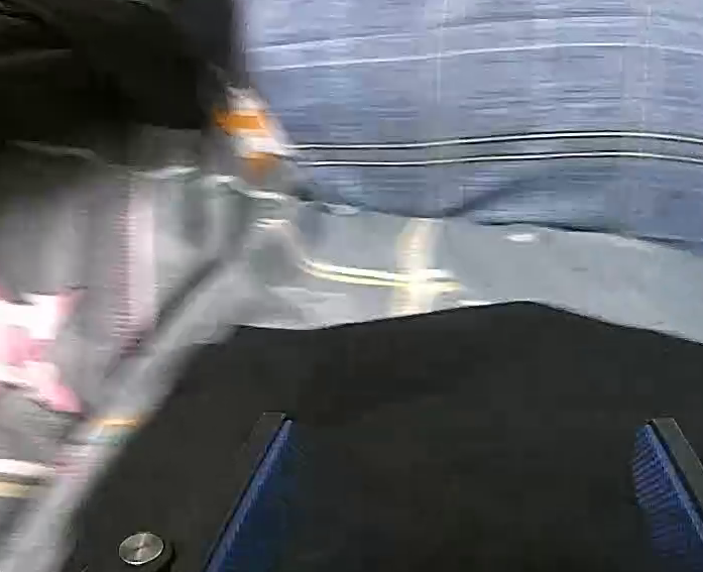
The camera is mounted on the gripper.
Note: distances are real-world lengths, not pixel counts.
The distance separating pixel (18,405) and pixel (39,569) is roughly 8 cm.
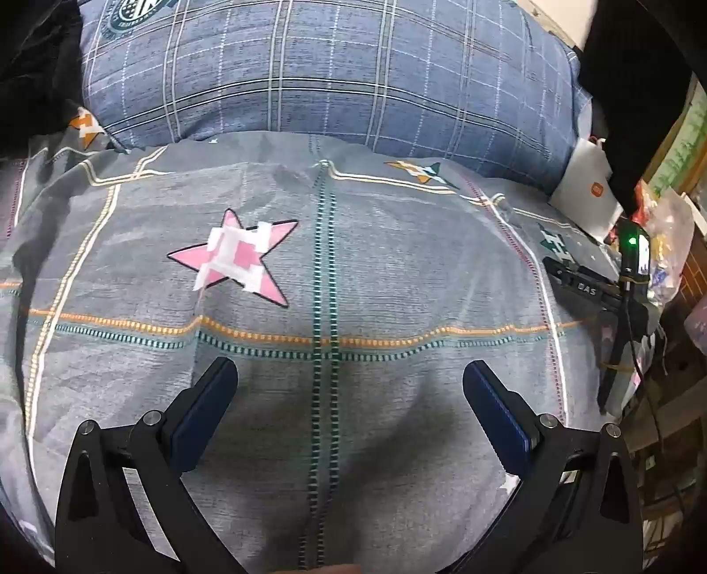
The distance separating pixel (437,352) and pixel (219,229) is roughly 17 cm.
